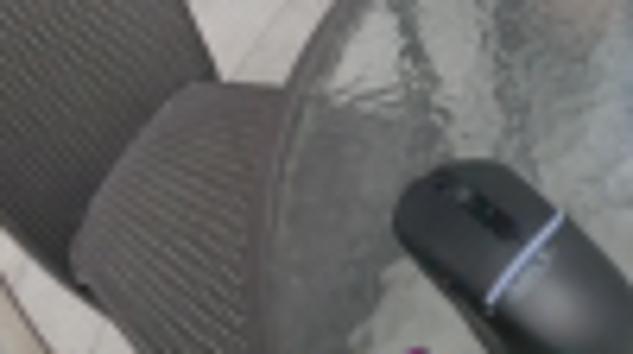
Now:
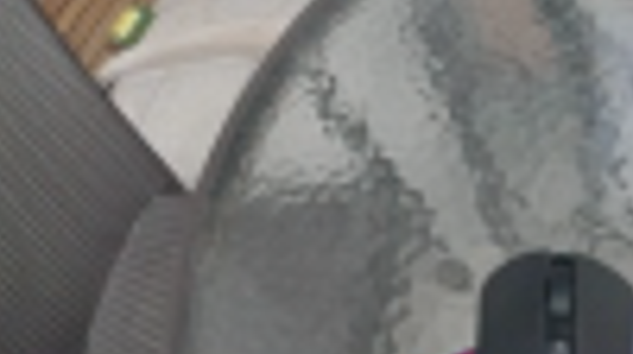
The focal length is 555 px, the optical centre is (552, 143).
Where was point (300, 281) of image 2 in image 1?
[421, 98]
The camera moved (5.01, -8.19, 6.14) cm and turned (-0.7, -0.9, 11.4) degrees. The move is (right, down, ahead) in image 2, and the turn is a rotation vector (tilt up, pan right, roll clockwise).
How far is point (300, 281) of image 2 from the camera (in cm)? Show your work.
Same point in image 1: (421, 98)
Lens distortion: too large to triangulate
Depth by eye ~ 24.5 cm
